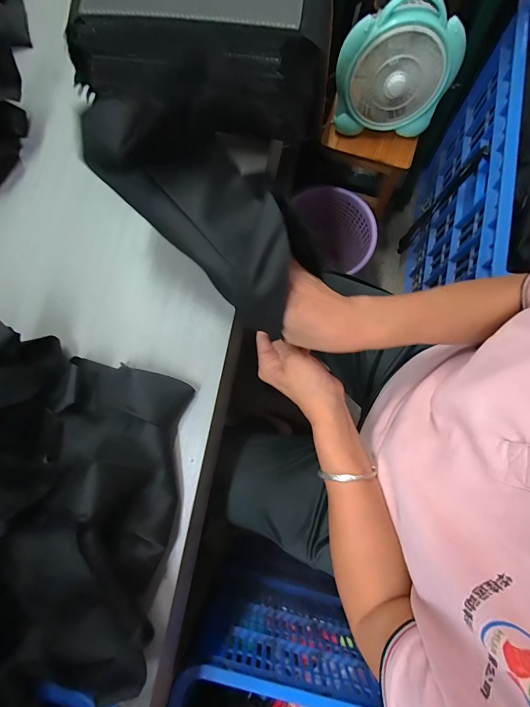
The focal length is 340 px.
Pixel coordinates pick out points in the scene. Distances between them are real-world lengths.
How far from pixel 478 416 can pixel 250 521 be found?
357mm

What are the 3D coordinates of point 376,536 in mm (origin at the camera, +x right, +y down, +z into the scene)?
(108, 177, 328)

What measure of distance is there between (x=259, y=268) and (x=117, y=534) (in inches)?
11.79

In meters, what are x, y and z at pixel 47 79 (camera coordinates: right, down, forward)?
(-0.317, -0.399, 0.493)

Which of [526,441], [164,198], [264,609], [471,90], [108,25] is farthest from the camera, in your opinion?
[471,90]

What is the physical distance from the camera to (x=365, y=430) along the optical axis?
0.438 meters

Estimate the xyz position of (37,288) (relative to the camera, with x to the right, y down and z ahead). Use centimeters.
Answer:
(-30.7, -8.8, 45.7)

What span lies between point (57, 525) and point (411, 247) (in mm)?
1127

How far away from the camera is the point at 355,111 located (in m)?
0.758

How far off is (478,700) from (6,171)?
0.717 metres

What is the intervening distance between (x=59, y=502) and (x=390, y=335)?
358mm

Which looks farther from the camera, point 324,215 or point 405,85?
point 324,215

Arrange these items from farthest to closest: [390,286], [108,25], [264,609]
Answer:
[390,286] > [264,609] > [108,25]

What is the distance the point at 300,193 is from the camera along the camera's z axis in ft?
3.211

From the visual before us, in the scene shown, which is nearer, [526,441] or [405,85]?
[526,441]

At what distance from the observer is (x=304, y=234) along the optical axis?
32.1 cm

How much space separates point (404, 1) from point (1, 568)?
3.287 feet

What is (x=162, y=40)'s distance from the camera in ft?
1.144

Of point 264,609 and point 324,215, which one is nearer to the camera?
point 264,609

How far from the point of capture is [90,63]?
385mm

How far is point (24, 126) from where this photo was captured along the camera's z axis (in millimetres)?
488

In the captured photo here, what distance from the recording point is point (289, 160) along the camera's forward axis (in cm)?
78.6

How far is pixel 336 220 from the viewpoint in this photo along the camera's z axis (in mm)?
1043
